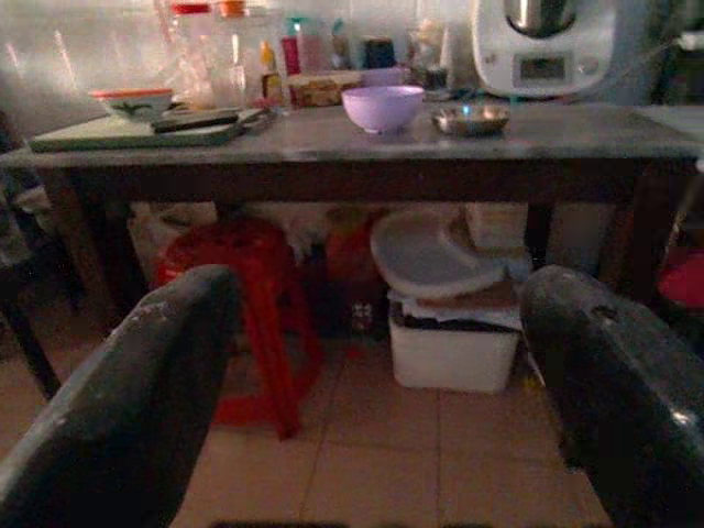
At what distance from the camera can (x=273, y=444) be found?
3.436 ft

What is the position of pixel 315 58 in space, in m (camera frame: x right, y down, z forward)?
(-0.099, -0.481, 1.051)

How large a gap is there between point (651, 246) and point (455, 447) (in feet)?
1.943

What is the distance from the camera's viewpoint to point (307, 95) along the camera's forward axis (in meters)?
1.014

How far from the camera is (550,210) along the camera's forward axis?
1.164 m

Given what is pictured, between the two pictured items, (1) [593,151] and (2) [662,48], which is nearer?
(1) [593,151]

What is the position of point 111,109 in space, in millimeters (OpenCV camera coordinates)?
(-462, -290, 837)

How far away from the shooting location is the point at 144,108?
2.802ft

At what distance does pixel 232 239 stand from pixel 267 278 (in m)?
0.141

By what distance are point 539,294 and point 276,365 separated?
3.078ft

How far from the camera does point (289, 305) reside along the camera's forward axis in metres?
1.138

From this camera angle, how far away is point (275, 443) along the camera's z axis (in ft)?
3.445

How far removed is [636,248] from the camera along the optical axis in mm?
692

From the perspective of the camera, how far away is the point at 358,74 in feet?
3.351

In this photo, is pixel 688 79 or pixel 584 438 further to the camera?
pixel 688 79

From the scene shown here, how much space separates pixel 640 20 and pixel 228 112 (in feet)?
3.155

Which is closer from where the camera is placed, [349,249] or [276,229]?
[276,229]

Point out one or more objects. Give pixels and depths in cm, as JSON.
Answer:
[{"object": "red stool", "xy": [259, 285], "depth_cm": 91.6}, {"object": "long dark desk", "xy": [440, 138], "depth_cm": 70.5}, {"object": "white bin", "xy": [452, 336], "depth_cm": 106.2}, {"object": "white appliance", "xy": [546, 44], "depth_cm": 92.8}, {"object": "green board", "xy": [121, 130], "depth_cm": 81.5}, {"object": "purple bowl", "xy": [381, 108], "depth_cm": 70.2}]
